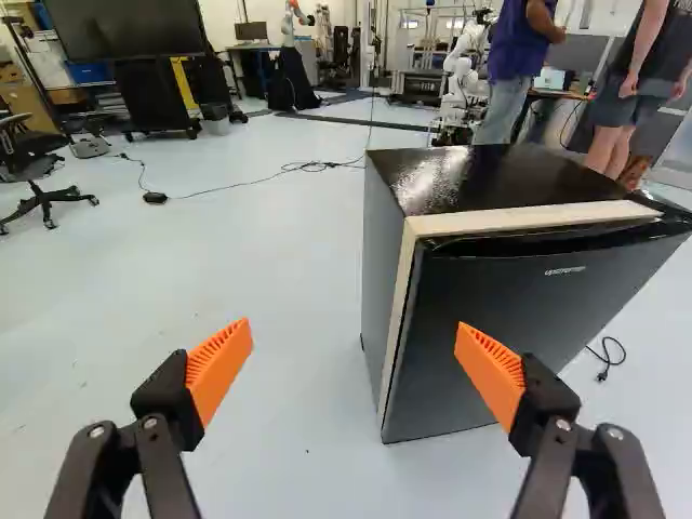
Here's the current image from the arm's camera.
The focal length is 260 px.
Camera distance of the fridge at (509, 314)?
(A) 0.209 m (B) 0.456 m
(B)
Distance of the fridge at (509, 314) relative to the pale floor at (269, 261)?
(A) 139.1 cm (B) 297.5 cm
(A)
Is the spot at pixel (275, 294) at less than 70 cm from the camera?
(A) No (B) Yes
(A)
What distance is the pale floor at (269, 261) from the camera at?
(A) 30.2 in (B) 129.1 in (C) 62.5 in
(C)
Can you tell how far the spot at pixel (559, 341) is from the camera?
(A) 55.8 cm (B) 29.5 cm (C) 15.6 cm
(A)
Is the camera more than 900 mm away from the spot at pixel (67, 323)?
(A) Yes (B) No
(A)
